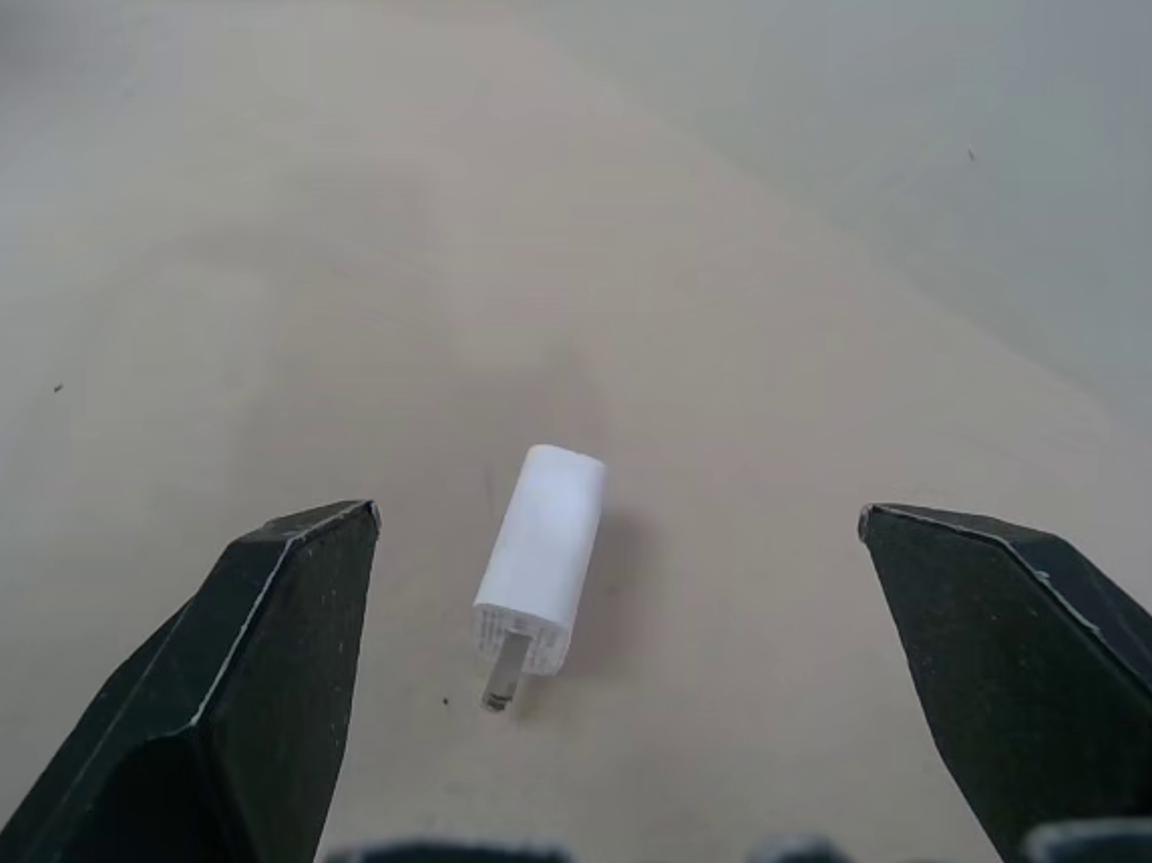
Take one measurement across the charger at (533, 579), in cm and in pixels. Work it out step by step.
Physical size ≈ 1.9 cm
Edge pixels: (487, 568), (579, 591)
Apparent size = √((579 − 487)² + (591 − 568)²) = 95 px
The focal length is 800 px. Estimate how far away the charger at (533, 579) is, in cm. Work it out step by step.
Distance = focal length × physical size ÷ apparent size = 800 × 1.9 ÷ 95 = 16.0 cm
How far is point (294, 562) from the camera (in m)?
0.075
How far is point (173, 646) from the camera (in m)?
0.064
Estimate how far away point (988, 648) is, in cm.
7.6
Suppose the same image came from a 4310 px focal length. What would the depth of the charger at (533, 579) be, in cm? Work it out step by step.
Distance = focal length × physical size ÷ apparent size = 4310 × 1.9 ÷ 95 = 86.2 cm
